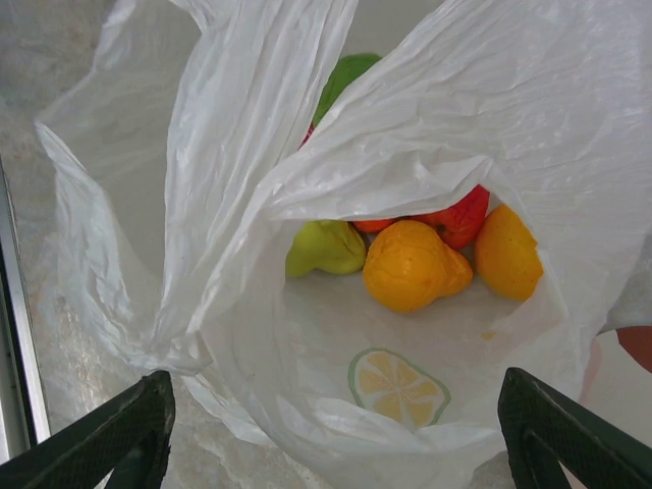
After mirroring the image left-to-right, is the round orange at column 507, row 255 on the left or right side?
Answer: left
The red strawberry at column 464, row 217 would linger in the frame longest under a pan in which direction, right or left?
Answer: right
